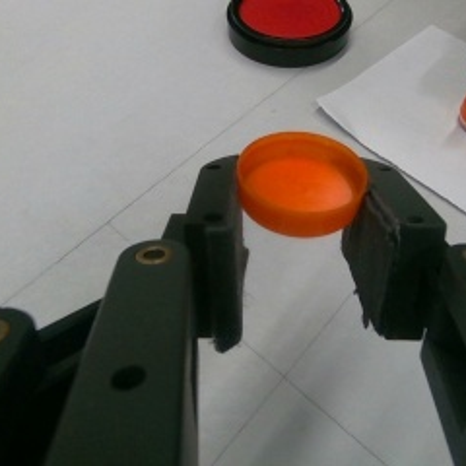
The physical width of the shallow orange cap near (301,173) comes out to 31 millimeters.
